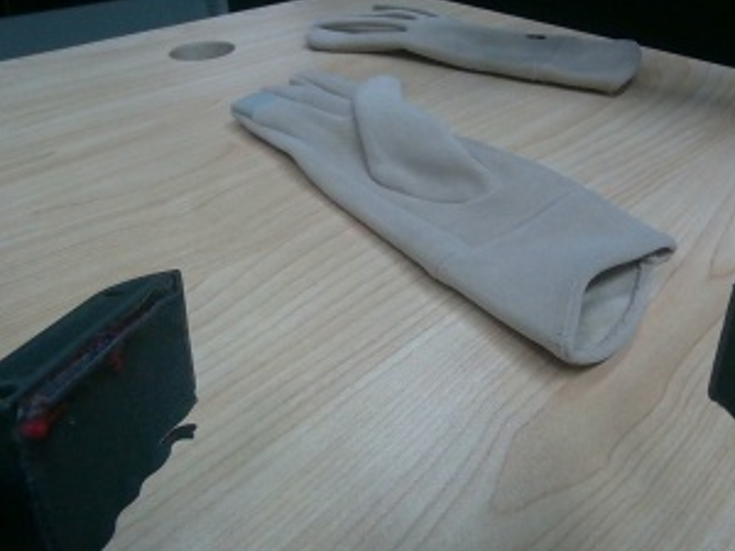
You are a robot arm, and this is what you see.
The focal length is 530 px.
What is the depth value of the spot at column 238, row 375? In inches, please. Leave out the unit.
6.5

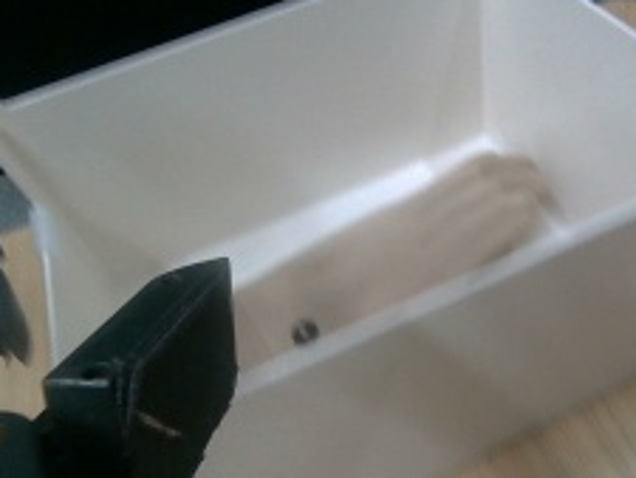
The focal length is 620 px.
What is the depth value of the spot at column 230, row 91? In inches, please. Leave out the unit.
14.0

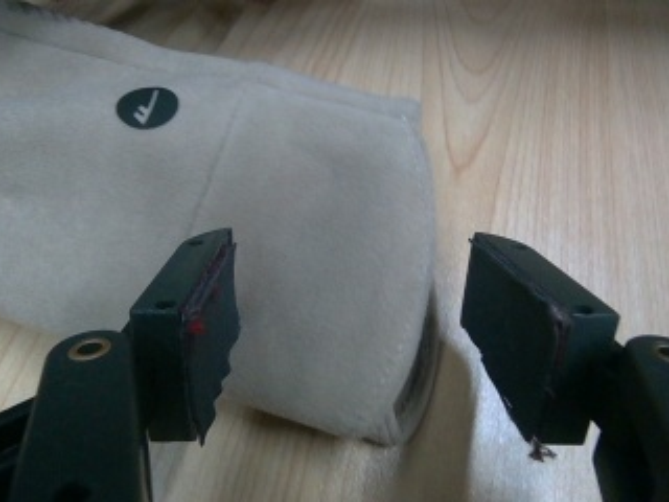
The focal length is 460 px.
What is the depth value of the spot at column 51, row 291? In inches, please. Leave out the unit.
4.0

